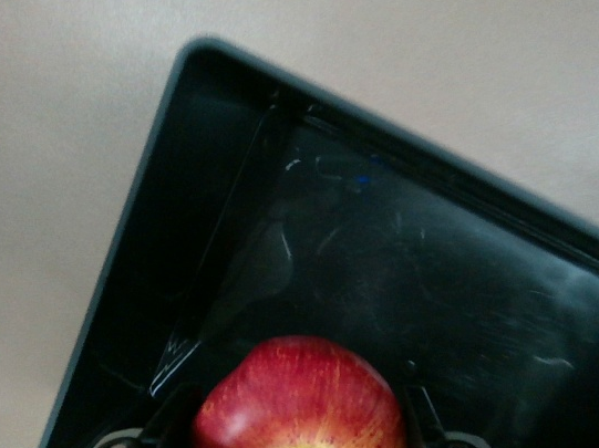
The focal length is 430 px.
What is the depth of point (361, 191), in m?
0.26
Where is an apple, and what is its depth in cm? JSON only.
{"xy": [300, 427], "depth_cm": 12.3}
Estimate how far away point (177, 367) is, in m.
0.30
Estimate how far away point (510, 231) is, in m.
0.25
